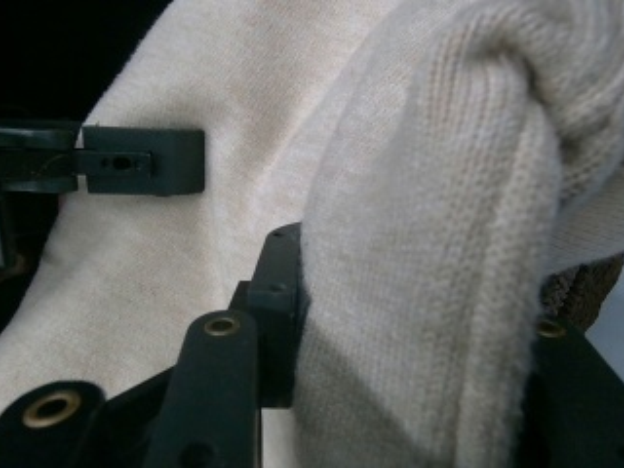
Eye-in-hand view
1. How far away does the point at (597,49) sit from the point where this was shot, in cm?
about 6.3cm
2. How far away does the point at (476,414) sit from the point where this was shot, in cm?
about 6.1cm
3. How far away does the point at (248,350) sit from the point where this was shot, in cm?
about 6.6cm
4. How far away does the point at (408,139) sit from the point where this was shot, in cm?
about 6.8cm
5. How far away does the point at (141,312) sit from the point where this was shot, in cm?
about 16.5cm
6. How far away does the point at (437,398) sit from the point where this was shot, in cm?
about 6.3cm
